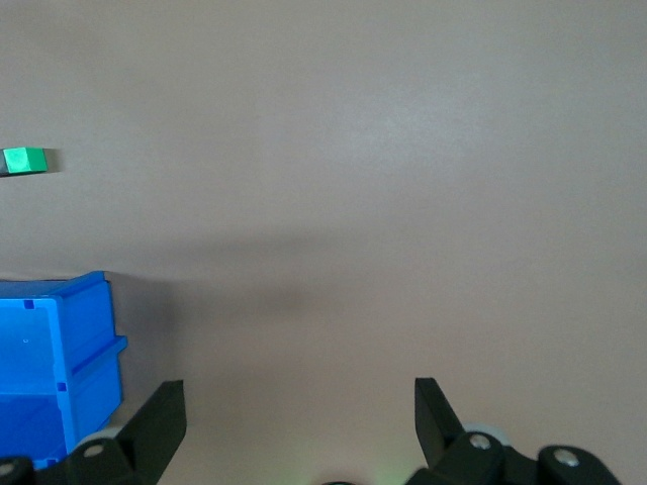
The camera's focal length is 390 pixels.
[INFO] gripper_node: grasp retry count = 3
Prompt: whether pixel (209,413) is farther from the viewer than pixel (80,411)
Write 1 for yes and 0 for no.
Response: 1

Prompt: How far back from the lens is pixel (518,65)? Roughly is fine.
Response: 55cm

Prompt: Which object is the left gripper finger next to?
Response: The blue bin

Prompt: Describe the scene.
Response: A plain, greyish-beige surface fills most of the view, with a blue plastic bin and a small green block at the left edge. Two black gripper fingers reach in from the bottom. The rest of the surface is mostly empty, with some soft shadows and a faint glare.

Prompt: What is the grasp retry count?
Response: 3

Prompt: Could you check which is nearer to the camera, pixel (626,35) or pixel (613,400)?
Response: Pixel (626,35)

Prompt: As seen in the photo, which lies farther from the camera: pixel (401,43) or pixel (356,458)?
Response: Pixel (356,458)

